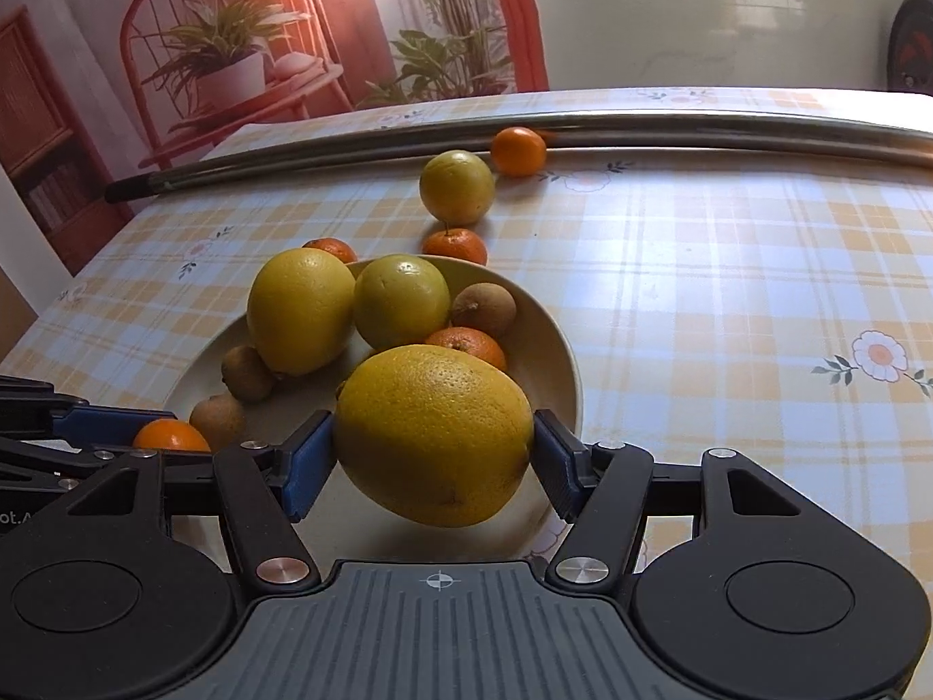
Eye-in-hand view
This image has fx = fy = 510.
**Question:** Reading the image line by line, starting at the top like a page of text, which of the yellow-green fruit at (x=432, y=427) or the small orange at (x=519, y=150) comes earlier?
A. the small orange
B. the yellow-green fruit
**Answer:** A. the small orange

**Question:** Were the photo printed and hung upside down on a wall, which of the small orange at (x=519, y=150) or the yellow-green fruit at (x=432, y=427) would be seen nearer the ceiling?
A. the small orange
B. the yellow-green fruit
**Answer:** B. the yellow-green fruit

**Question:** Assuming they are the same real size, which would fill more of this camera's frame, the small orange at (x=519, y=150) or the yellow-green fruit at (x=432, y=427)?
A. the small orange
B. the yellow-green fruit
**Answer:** B. the yellow-green fruit

